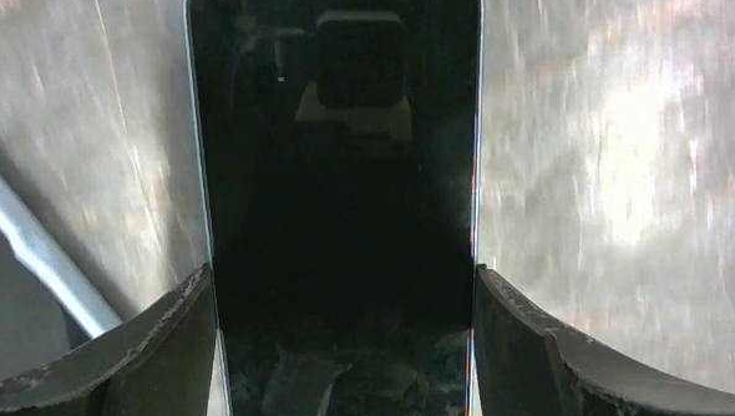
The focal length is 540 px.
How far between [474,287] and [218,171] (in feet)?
0.24

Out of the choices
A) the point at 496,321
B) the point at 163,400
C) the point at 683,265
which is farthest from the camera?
the point at 683,265

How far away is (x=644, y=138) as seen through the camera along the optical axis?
0.16 metres

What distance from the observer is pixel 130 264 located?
14.6 centimetres

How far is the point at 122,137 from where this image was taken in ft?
0.45

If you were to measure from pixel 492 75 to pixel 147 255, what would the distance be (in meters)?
0.11

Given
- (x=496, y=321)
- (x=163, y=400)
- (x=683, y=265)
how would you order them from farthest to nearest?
(x=683, y=265), (x=496, y=321), (x=163, y=400)

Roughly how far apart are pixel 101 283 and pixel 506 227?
0.12 metres

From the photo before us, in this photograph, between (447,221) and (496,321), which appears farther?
(447,221)

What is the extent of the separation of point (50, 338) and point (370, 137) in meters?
0.10

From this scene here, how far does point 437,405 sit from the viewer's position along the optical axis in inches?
6.10

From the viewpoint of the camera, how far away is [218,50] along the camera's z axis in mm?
127

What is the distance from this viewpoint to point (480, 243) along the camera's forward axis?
16.0cm

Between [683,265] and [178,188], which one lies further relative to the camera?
[683,265]

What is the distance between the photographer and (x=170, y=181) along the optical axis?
0.14 meters

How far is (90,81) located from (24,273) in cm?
5.2

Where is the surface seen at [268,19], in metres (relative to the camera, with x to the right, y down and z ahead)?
(-0.023, -0.044, 0.127)

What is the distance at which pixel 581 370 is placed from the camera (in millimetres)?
80

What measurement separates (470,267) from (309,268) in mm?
43

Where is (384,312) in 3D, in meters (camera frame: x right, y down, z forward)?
(0.005, 0.028, 0.147)

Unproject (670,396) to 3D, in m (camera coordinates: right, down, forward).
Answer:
(0.036, 0.023, 0.065)

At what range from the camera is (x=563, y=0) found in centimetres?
14.3
